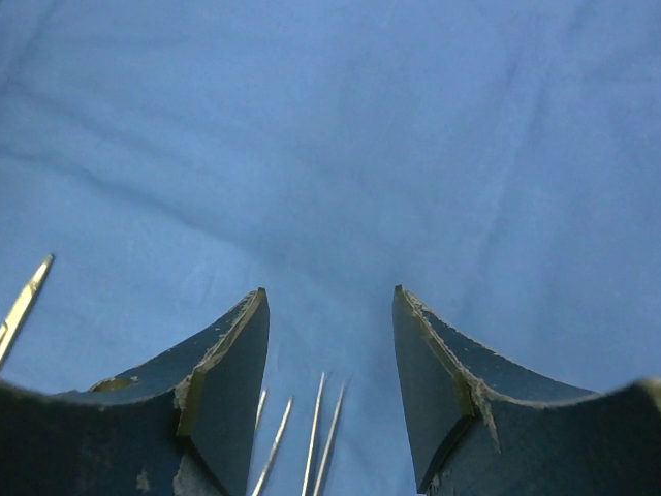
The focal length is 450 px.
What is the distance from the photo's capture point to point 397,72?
0.942 feet

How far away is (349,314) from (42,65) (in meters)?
0.250

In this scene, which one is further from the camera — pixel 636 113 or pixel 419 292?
pixel 636 113

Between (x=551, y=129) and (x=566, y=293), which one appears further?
(x=551, y=129)

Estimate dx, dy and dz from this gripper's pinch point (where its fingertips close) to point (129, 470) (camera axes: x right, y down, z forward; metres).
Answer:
(-0.025, 0.010, -0.094)

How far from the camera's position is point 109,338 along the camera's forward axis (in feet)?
0.811

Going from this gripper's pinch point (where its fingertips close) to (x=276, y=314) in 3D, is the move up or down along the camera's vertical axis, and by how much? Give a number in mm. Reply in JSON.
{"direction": "down", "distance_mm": 20}

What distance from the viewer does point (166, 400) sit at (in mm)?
61

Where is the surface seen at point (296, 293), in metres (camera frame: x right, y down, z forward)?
(-0.019, 0.026, 0.254)

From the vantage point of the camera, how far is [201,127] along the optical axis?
277 millimetres

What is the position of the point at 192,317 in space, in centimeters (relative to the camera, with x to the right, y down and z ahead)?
(-7.7, 3.9, 25.0)

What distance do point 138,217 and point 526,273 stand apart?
0.229 metres

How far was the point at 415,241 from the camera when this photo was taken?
0.262 metres

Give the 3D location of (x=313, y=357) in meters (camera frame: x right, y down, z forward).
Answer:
(-0.009, 0.060, 0.246)

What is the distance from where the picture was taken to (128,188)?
0.875 feet

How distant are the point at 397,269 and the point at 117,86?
0.686 feet

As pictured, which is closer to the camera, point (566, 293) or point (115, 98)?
point (566, 293)

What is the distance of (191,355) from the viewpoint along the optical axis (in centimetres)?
8.9

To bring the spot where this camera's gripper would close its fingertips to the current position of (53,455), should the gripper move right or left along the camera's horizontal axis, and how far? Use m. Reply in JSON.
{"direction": "left", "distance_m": 0.025}

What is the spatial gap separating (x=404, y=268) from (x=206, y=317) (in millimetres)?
116

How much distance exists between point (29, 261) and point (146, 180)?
8.0 centimetres

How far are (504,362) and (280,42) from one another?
0.266 meters

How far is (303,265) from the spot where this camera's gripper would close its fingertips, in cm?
11.0

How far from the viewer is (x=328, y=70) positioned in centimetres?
28.7

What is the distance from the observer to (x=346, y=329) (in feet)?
0.819
